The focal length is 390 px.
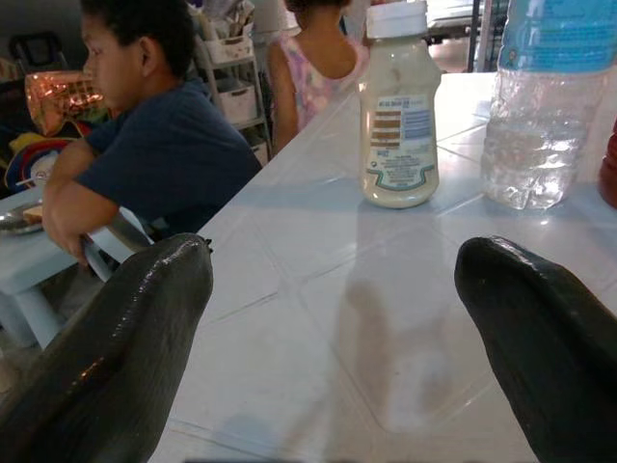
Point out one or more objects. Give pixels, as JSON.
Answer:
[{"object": "small clear bottle", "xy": [398, 111]}]

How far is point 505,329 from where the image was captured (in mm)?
81

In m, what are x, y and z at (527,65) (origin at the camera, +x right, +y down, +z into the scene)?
(0.131, -0.100, 0.236)

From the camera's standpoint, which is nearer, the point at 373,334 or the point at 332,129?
the point at 373,334

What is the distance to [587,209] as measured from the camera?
0.272 metres

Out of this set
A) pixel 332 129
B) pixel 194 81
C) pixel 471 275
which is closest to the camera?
pixel 471 275

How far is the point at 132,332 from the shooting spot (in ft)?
0.198

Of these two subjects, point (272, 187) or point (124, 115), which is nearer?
point (272, 187)

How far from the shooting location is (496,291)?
8.4cm

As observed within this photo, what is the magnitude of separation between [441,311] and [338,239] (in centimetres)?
9.2

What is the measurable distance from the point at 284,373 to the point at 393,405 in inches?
2.02

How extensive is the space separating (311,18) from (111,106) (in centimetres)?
51.0

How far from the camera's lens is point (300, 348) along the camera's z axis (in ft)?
0.641

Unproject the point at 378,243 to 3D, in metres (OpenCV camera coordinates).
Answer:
(0.045, 0.008, 0.266)

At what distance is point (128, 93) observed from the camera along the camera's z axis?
71.7cm

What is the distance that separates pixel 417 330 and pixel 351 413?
0.057m

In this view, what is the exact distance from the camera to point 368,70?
0.856 feet

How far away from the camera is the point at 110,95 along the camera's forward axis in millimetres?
721
